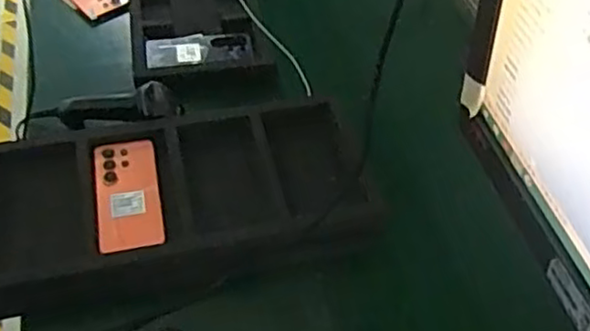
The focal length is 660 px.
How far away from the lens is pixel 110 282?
0.767 meters

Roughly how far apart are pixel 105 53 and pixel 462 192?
0.618 metres

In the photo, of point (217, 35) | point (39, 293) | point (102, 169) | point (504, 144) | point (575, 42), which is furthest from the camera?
point (217, 35)

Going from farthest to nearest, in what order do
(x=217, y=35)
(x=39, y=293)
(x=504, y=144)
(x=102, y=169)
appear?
1. (x=217, y=35)
2. (x=102, y=169)
3. (x=39, y=293)
4. (x=504, y=144)

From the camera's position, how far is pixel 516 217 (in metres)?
0.775

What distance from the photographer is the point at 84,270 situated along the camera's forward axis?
755 millimetres

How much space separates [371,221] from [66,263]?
14.17 inches

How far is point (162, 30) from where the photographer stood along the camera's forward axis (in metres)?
1.081

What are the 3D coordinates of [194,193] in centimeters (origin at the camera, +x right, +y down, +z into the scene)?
(-12.6, 3.5, 84.1)

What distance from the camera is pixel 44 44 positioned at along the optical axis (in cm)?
110.8

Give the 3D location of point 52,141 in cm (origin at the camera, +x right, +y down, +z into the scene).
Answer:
(-31.9, -3.2, 87.6)

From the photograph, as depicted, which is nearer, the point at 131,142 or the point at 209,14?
the point at 131,142

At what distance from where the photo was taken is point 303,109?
3.051ft

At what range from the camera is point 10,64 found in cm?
201.1

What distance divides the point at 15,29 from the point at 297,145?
5.250 ft

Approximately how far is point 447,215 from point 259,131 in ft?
0.900

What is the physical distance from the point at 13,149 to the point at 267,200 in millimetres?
338

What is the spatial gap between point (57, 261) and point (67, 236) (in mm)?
36

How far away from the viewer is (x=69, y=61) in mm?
1062

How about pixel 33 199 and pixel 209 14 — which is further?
pixel 209 14

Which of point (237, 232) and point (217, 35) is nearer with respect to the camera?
point (237, 232)

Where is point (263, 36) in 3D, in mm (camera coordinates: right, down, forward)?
(-51, -208, 1066)

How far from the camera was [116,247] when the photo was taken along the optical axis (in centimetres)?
77.4
